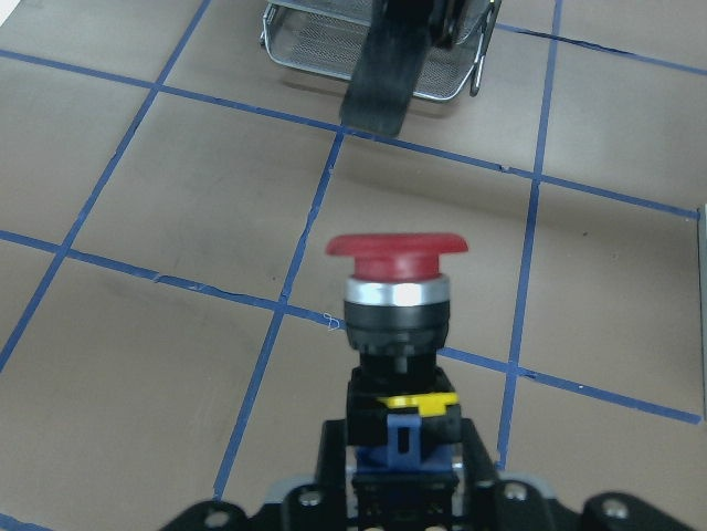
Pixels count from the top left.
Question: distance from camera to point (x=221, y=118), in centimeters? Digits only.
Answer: 61.9

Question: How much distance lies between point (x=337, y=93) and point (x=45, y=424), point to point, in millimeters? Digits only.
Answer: 479

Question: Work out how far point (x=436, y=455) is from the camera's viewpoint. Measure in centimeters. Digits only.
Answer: 12.8

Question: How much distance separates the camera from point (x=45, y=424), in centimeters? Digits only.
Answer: 46.4

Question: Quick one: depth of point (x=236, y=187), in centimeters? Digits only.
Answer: 57.9

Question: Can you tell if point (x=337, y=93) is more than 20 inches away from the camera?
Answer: Yes

